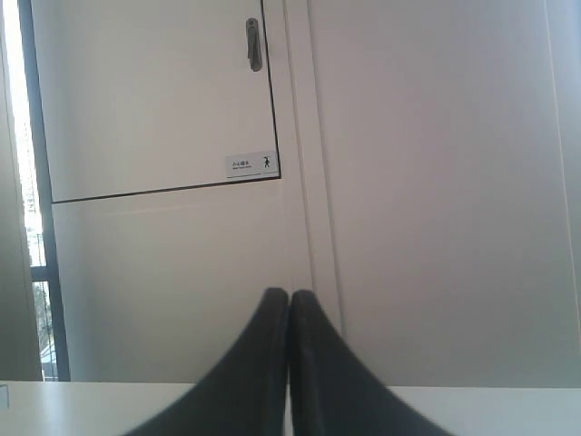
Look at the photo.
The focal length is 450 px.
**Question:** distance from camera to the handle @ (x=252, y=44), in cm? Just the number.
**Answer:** 109.2

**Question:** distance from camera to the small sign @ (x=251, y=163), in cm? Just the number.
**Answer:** 113.1

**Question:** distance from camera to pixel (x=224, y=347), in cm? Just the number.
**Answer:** 118.6

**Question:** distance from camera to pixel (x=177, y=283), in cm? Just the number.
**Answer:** 121.6

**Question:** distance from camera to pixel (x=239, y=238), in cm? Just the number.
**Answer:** 115.0

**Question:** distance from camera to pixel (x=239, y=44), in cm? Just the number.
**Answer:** 112.0

